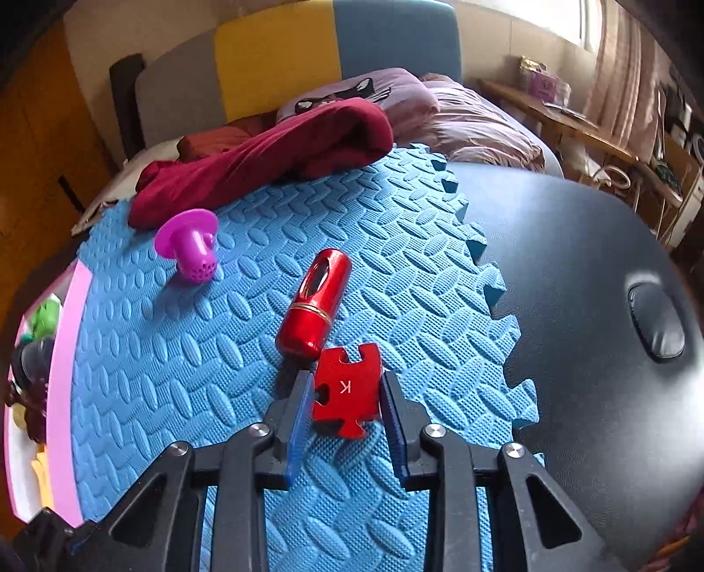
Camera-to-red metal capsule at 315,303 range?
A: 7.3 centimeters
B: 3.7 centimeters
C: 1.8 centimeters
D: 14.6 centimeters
D: 14.6 centimeters

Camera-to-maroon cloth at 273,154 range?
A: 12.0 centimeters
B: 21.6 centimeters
B: 21.6 centimeters

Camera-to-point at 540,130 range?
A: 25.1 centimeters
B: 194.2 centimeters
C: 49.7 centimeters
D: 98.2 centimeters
C: 49.7 centimeters

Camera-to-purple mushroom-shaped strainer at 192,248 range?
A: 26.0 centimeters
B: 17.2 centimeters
B: 17.2 centimeters

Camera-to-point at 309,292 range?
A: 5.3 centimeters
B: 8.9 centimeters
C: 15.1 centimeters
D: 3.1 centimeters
C: 15.1 centimeters

